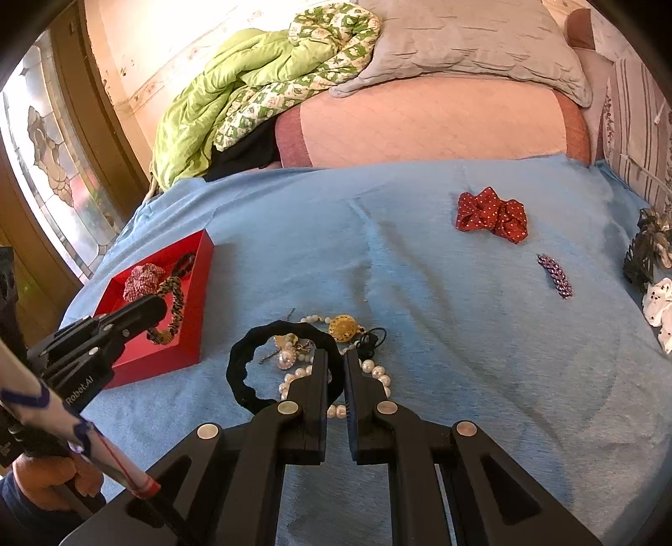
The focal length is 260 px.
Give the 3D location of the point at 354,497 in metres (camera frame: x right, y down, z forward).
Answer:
(0.015, 0.131, 0.124)

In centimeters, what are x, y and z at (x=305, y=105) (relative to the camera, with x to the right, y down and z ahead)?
(-6.0, -44.0, 50.0)

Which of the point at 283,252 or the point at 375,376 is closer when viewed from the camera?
the point at 375,376

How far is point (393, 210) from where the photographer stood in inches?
13.31

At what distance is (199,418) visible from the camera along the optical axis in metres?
0.19

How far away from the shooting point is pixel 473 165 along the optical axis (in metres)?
0.40

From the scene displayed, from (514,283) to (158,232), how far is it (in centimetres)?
68.2

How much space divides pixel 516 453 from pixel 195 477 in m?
0.18

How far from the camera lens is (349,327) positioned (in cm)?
21.5

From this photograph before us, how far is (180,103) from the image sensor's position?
566 millimetres

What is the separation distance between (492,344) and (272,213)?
38.8 centimetres

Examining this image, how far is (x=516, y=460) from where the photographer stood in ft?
0.34

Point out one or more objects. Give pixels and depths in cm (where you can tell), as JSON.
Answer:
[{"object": "pearl jewelry", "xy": [377, 373]}, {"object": "black scrunchie", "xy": [252, 366]}, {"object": "bed", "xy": [462, 336], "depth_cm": 18.8}, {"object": "stained-glass window", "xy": [50, 168]}]

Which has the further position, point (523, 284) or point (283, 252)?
point (283, 252)

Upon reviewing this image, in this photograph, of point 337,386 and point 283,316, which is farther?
point 283,316

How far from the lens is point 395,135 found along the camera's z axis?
471mm

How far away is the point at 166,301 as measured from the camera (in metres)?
0.32

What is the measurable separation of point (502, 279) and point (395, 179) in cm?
27.4
